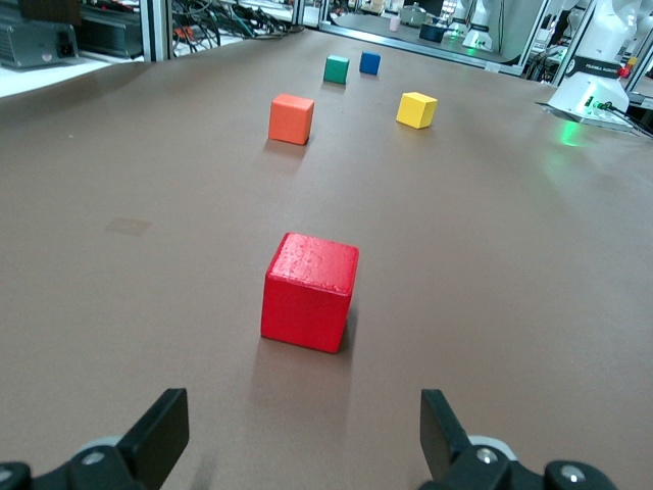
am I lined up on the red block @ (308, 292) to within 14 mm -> Nope.
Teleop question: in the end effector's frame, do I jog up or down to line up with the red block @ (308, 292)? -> Up.
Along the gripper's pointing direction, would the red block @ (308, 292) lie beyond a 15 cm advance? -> Nope.
